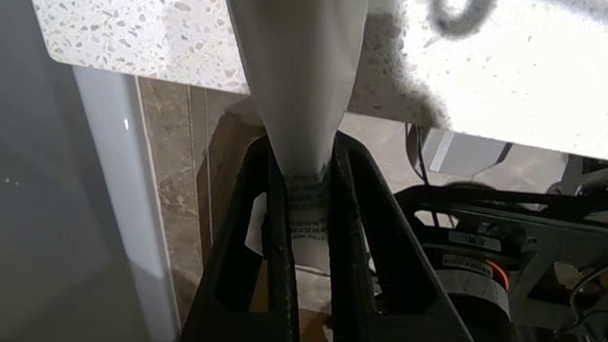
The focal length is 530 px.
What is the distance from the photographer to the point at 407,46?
0.751ft

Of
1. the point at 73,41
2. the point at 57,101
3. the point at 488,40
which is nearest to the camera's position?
the point at 488,40

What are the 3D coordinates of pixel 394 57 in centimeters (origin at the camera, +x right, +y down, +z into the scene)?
(3.9, -4.9, 23.4)

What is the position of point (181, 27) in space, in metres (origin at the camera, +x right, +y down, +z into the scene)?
(-0.055, -0.065, 0.238)

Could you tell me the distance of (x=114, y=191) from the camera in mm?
717

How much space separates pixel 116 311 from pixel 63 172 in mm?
373

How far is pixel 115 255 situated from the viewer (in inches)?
32.76

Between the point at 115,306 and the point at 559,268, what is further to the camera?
the point at 115,306

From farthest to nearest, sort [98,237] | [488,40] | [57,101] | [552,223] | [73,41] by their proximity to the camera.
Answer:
[98,237]
[57,101]
[552,223]
[73,41]
[488,40]

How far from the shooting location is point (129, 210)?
74.1 centimetres

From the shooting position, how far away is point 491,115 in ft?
0.814

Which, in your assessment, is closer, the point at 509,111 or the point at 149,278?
the point at 509,111

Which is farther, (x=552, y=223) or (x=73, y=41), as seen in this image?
(x=552, y=223)

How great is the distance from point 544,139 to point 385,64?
84mm

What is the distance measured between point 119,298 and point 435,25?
85.9cm

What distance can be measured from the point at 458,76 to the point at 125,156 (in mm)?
517

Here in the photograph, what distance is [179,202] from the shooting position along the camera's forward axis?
0.754 metres

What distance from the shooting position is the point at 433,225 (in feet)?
1.403

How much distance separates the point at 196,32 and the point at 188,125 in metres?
0.419

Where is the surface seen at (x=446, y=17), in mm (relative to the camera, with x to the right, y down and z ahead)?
(56, -61, 217)

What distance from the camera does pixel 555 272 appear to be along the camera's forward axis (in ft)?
1.440

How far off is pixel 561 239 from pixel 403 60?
24.7 centimetres

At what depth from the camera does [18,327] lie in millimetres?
1124
